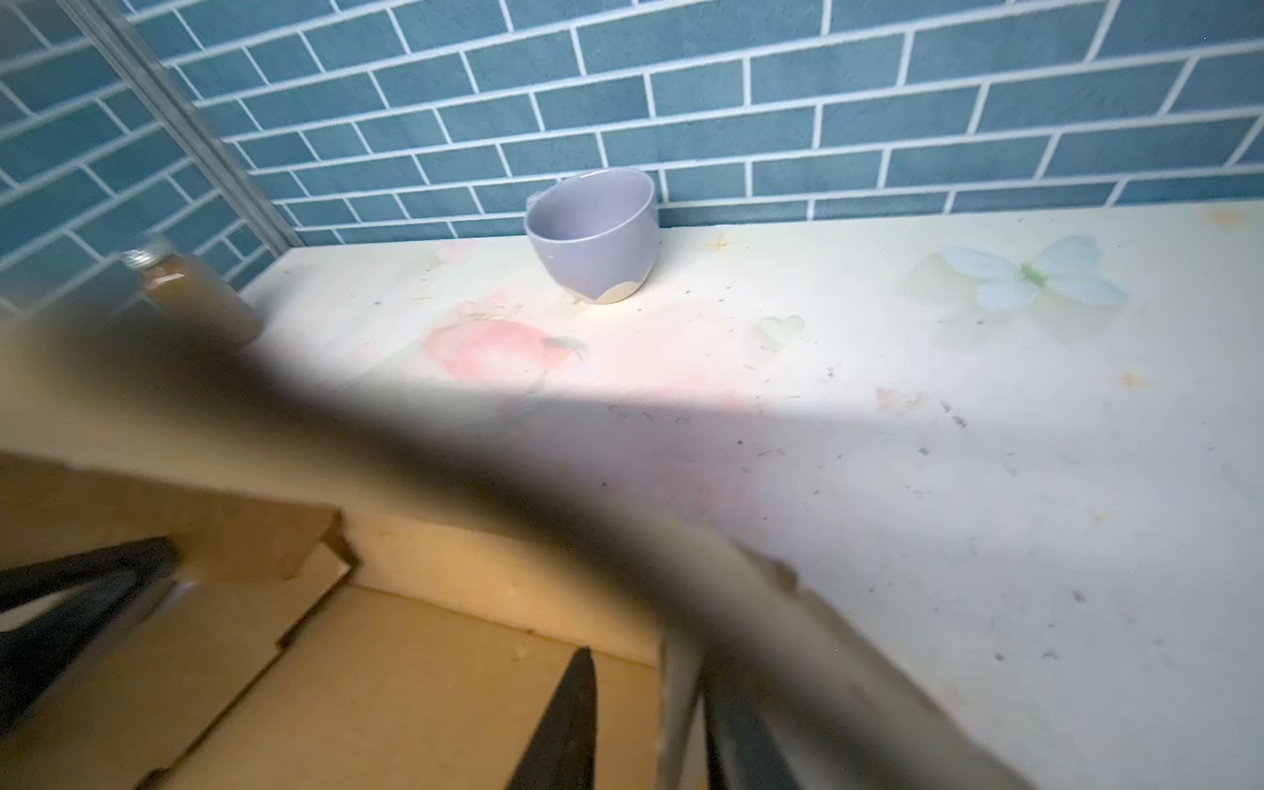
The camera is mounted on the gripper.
compared to the lid, the purple cup is more to the right in this shot.
To get the lid at (142,256) to the position of the spice jar at (182,284), move it in camera terms 18 mm right, 20 mm down and 20 mm forward.
